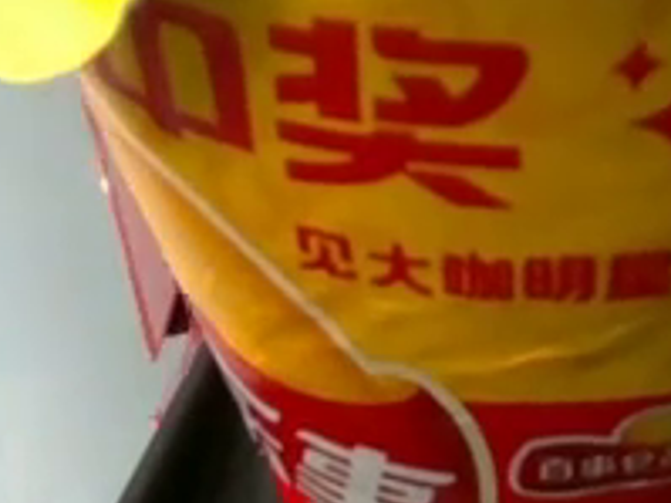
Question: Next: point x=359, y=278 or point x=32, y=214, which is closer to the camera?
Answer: Point x=359, y=278.

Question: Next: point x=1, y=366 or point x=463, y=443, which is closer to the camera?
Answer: Point x=463, y=443.

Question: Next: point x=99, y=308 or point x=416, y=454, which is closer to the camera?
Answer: Point x=416, y=454.

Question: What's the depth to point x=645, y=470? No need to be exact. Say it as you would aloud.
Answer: Seven centimetres.

